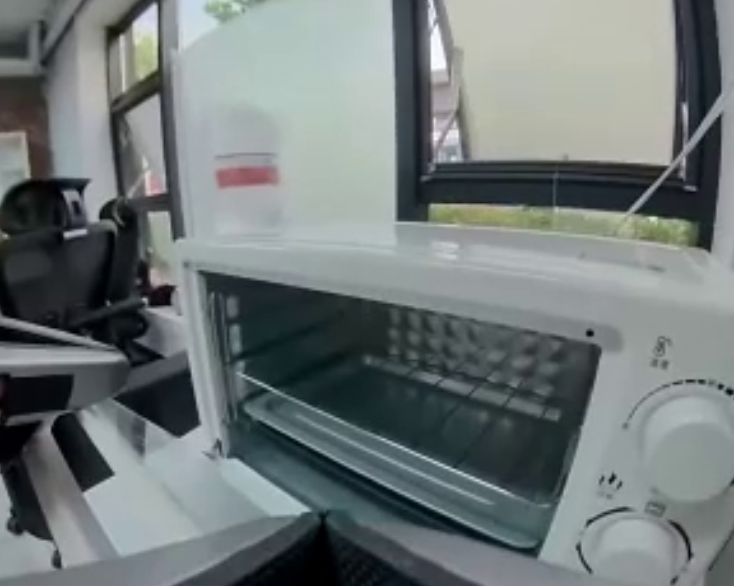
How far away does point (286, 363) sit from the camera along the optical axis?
43.3cm

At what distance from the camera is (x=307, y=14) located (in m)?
1.456

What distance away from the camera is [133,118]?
246.2 cm

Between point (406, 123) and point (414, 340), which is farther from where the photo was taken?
point (406, 123)

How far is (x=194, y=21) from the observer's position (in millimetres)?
1888

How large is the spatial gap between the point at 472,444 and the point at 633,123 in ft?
3.914

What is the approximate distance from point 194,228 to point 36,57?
8.419 feet

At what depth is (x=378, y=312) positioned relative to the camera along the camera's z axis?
528 millimetres

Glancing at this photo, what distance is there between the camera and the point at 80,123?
7.820 feet

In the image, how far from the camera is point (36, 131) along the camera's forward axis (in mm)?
2734

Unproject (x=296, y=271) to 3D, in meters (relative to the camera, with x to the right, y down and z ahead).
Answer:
(-0.043, -0.014, 0.237)

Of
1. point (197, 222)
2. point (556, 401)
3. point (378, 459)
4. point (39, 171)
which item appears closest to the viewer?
point (378, 459)

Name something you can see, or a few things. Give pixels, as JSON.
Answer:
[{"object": "dials", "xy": [694, 442]}]

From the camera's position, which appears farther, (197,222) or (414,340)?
(197,222)

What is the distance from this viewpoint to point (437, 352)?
1.590ft

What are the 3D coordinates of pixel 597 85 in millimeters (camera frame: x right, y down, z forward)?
(721, -650, 1056)

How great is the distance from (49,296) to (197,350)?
994 mm

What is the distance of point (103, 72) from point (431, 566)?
3.630m
